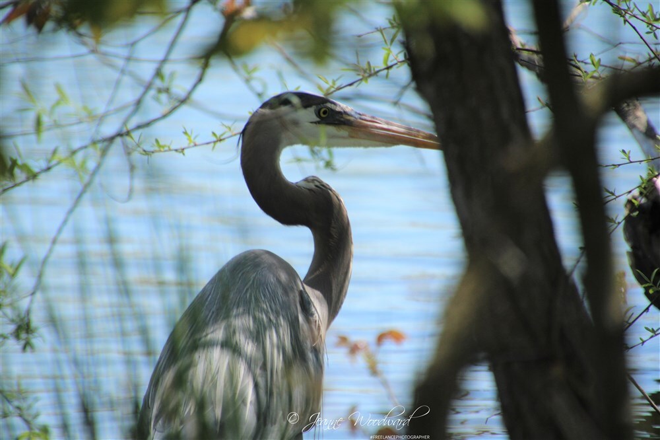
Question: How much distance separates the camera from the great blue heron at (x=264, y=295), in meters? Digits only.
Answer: 1.703

